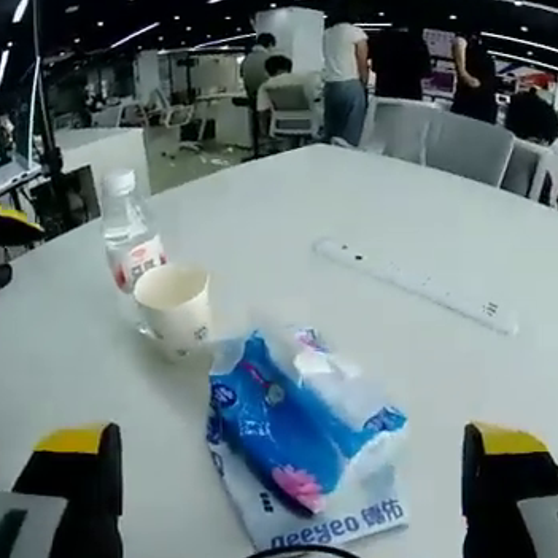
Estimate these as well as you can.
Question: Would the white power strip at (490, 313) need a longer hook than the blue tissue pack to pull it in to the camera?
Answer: Yes.

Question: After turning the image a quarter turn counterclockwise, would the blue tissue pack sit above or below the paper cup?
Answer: Above.

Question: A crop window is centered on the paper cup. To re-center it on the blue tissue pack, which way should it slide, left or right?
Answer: Right.

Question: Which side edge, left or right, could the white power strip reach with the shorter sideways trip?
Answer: Right.

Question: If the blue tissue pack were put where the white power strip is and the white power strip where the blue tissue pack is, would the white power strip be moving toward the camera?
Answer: Yes.

